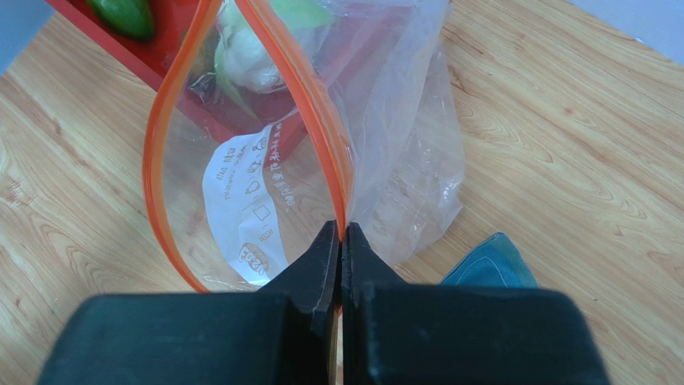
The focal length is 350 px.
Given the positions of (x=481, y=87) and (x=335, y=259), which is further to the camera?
(x=481, y=87)

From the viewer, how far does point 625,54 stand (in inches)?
13.46

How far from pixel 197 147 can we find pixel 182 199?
0.058m

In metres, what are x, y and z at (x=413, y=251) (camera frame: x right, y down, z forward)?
(0.070, 0.057, 0.340)

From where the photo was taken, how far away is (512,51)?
356 millimetres

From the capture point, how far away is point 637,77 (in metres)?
0.338

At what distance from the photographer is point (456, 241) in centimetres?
33.8

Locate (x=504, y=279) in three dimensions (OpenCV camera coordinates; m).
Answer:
(0.119, 0.064, 0.257)

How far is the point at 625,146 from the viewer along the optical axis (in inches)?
13.02

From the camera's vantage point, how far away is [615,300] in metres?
0.315

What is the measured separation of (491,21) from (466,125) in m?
0.116

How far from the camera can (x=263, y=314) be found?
34 millimetres

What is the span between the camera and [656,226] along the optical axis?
1.046 ft

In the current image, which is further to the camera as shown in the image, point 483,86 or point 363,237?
point 483,86

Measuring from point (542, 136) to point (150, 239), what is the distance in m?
0.417

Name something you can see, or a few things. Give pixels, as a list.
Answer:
- white label (241, 201)
- bag (404, 151)

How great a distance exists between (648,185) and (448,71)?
0.705 feet
